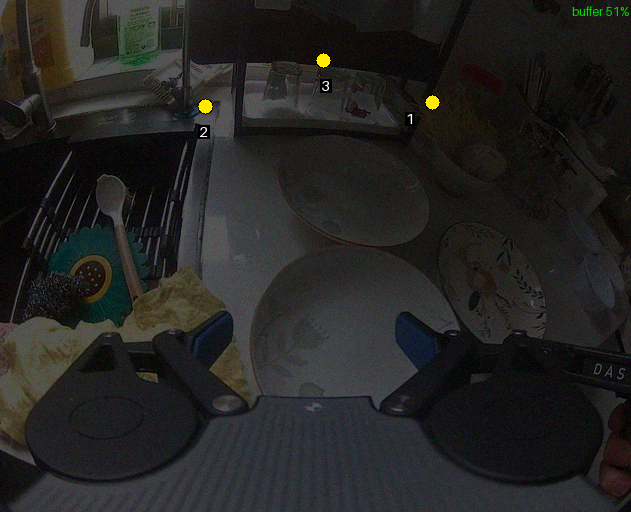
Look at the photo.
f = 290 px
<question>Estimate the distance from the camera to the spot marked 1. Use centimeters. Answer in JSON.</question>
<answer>{"answer_cm": 37.0}</answer>
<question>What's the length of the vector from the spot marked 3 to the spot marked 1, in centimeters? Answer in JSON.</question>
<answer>{"answer_cm": 17.4}</answer>
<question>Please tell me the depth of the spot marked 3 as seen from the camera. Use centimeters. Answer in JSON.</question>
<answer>{"answer_cm": 39.1}</answer>
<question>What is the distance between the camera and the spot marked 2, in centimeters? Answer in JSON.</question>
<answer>{"answer_cm": 43.5}</answer>
